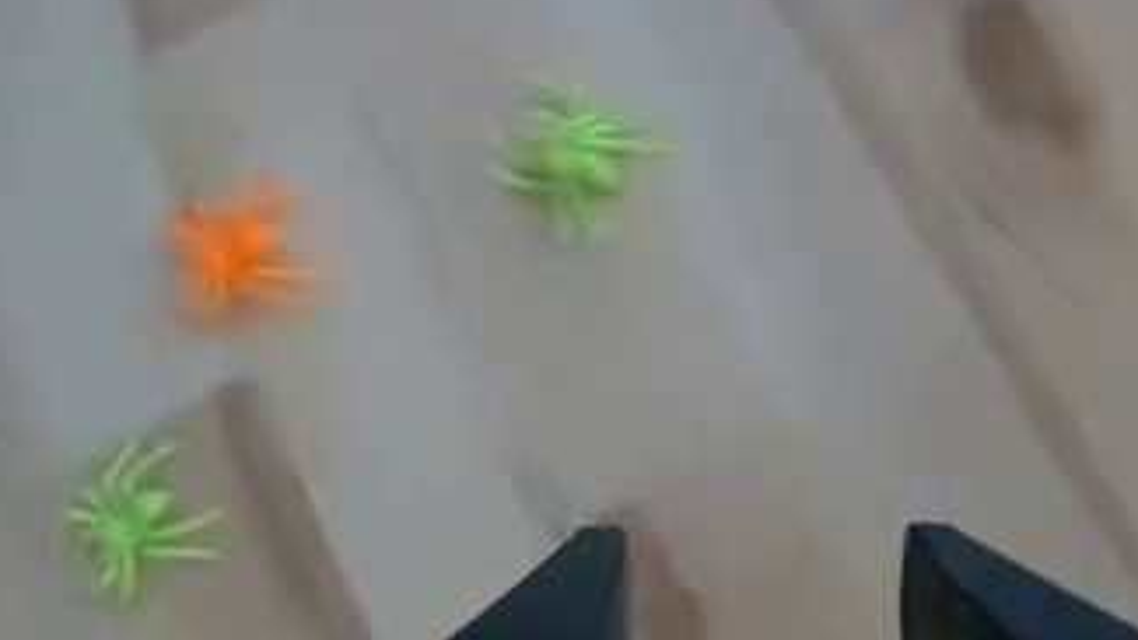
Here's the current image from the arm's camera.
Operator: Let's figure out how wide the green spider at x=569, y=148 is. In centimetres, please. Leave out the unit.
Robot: 2.4
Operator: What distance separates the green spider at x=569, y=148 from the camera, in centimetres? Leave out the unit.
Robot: 21.7
